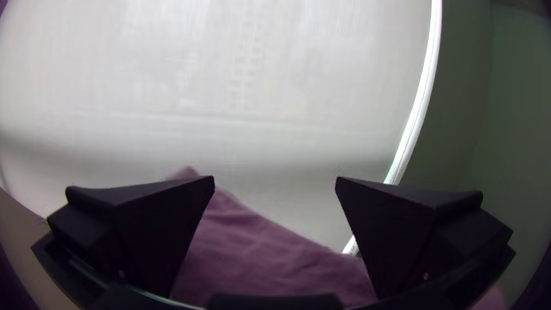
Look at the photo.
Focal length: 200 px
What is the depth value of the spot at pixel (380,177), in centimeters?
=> 50.2 cm
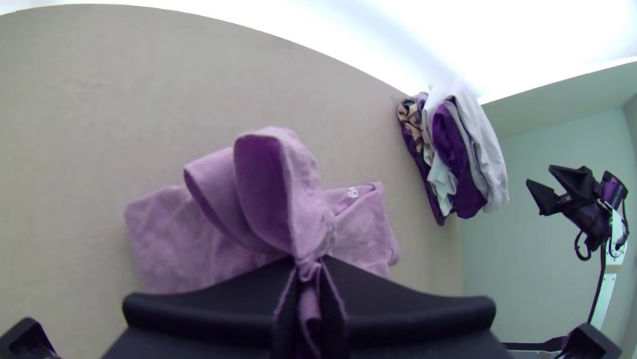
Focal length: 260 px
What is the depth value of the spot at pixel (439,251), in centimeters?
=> 60.8 cm
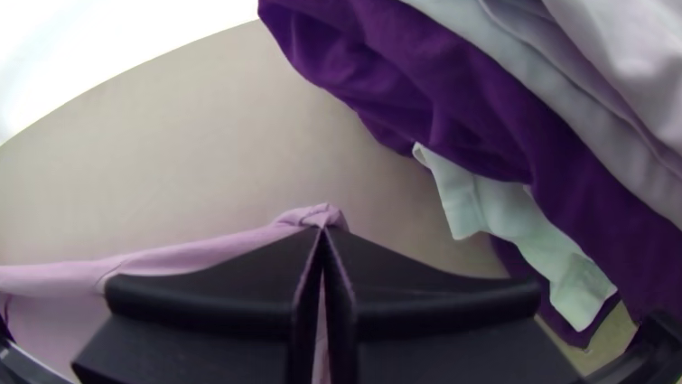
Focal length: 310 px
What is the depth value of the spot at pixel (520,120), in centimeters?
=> 8.4 cm
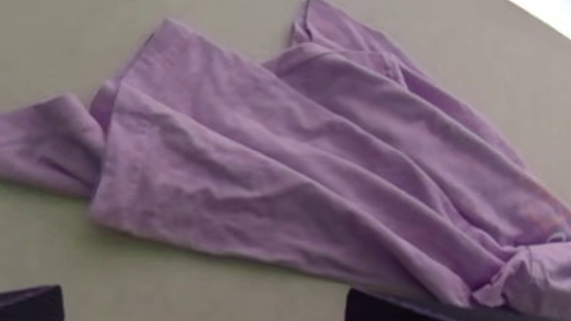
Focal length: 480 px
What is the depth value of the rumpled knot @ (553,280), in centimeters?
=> 31.9 cm
